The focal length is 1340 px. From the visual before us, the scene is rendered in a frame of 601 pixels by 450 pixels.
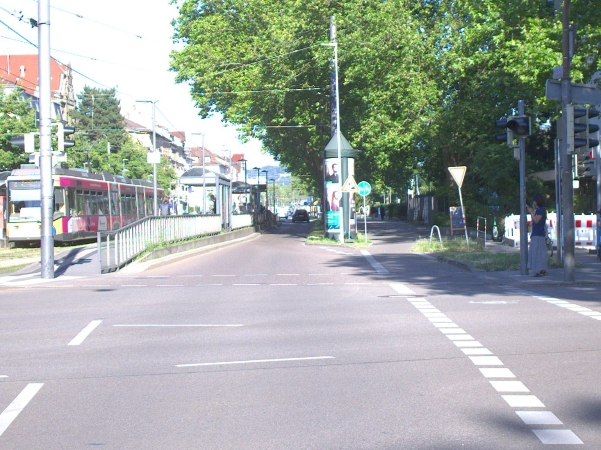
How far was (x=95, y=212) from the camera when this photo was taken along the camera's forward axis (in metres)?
58.8

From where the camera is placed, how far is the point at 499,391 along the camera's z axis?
10174 mm

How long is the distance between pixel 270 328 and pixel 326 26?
57052mm

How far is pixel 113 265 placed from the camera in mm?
30031

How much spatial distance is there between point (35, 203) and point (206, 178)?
8.25 m

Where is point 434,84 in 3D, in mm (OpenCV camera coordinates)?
(6589, -6877, 65973)

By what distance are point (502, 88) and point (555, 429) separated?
194ft

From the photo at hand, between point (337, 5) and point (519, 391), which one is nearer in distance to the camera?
point (519, 391)

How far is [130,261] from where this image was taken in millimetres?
31445

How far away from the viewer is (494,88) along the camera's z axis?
66.6 m

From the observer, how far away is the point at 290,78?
74.0 metres

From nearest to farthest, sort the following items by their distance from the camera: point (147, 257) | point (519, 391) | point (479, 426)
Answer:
point (479, 426)
point (519, 391)
point (147, 257)

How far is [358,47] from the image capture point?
64949mm

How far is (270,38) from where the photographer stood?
242 feet

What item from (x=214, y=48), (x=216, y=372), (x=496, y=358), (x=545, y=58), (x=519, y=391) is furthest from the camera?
(x=214, y=48)

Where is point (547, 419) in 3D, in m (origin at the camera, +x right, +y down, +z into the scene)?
(1.67, 1.30, 9.02)

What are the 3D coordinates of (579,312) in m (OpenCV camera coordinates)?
(3.46, 1.09, 16.63)

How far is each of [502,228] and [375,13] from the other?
11.9 m

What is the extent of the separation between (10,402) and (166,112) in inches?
1232

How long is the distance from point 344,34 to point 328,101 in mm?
6206

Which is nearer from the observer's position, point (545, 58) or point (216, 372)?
point (216, 372)

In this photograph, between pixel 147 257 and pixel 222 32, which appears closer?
pixel 147 257

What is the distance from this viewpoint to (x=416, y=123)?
67919 mm
